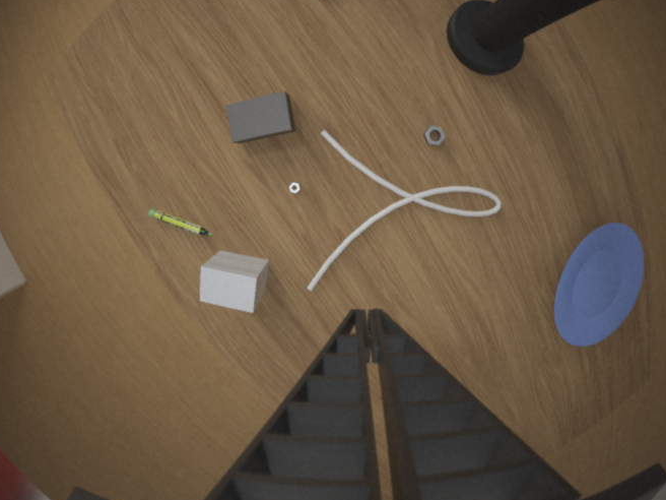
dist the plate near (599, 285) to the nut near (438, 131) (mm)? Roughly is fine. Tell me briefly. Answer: That's roughly 328 millimeters.
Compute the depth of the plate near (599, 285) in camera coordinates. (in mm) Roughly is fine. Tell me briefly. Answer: 365 millimeters from the camera.
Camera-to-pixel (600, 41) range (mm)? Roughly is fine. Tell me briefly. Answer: The camera is 789 millimeters from pixel (600, 41).
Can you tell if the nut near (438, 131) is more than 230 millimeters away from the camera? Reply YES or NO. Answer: YES
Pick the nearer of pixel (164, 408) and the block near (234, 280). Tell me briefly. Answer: Should be the block near (234, 280).
